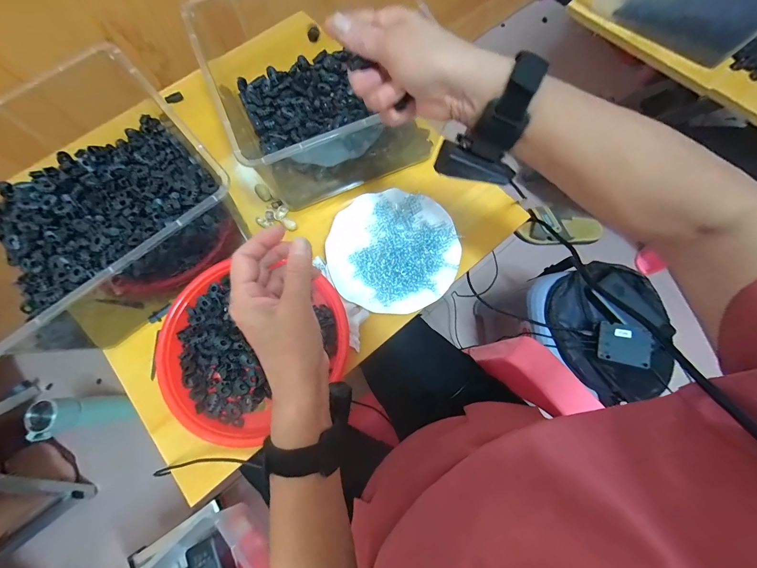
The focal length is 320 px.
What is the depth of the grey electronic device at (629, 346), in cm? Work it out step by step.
Opposite edges: (598, 339), (653, 349)
Actual size ~ 10.1 cm
Size in pixels = sqrt((653 - 598)**2 + (349 - 339)**2) = 56 px
Depth = focal length * actual size / size in pixels = 320 * 10.1 / 56 = 57.7 cm
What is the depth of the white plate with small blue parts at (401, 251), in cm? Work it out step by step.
Opposite edges: (324, 250), (461, 250)
Actual size ~ 19.6 cm
Size in pixels = 461 - 324 = 137 px
Depth = focal length * actual size / size in pixels = 320 * 19.6 / 137 = 45.8 cm
